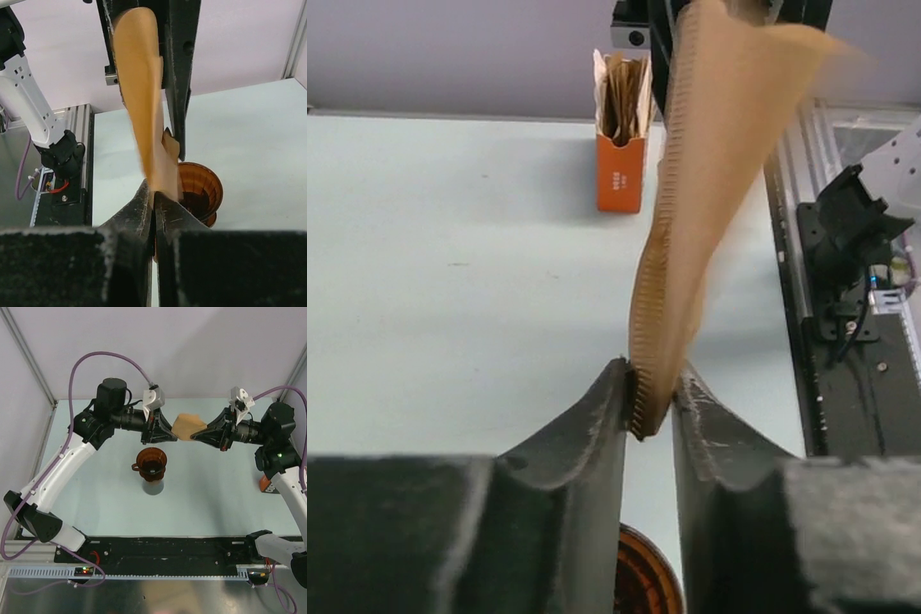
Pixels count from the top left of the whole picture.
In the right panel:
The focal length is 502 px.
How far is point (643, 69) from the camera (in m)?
0.543
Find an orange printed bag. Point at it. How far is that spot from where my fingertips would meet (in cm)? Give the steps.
Where the fingertips would meet: pixel (649, 370), depth ≈ 14.9 cm
Orange printed bag: pixel (622, 151), depth ≈ 54.5 cm
Forward = object depth − fingertip depth = 54.5 − 14.9 = 39.6 cm
Right of the fingertips ≈ -3.4 cm
Down from the fingertips ≈ -19.2 cm
Distance = √(forward² + right² + down²) = √(39.6² + (-3.4)² + (-19.2)²) = 44.1 cm
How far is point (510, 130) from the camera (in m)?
0.710
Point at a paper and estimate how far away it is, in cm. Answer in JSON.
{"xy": [709, 178], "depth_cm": 12.7}
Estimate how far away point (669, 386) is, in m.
0.138
